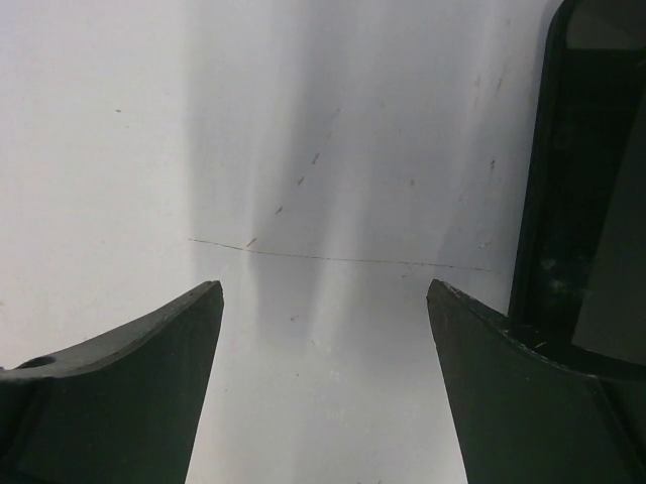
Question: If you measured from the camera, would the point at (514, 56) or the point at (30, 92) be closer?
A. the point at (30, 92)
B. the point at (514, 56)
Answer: B

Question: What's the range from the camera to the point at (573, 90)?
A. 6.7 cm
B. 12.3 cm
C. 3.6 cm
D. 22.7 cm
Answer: B

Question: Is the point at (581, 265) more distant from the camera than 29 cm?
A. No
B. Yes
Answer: A

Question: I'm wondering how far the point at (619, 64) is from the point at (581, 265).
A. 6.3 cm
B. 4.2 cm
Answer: A

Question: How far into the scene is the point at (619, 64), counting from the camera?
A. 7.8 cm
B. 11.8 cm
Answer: B

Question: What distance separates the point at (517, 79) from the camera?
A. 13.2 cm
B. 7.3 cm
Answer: A

